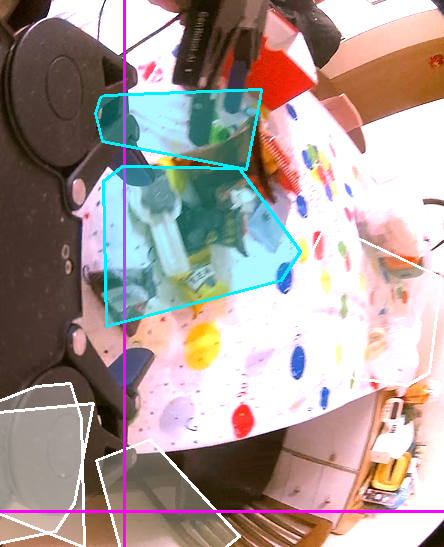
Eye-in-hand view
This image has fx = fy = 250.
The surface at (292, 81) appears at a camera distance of 300 mm.
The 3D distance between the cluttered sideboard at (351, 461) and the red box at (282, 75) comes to 928 mm.
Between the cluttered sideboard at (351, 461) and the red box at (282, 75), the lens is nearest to the red box.
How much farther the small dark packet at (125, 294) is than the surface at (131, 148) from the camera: 73 mm.
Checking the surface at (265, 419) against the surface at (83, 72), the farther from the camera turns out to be the surface at (265, 419).
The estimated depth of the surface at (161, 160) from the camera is 231 mm.
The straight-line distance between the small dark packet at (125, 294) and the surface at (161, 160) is 141 mm.
